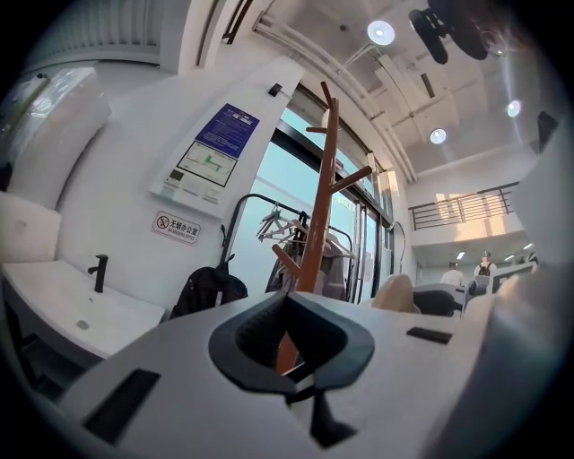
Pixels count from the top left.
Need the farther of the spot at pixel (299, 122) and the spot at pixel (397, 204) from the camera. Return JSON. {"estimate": "spot at pixel (397, 204)"}
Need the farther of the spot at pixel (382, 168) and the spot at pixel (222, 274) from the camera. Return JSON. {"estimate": "spot at pixel (382, 168)"}
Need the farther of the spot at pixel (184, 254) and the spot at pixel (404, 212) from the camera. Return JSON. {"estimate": "spot at pixel (404, 212)"}
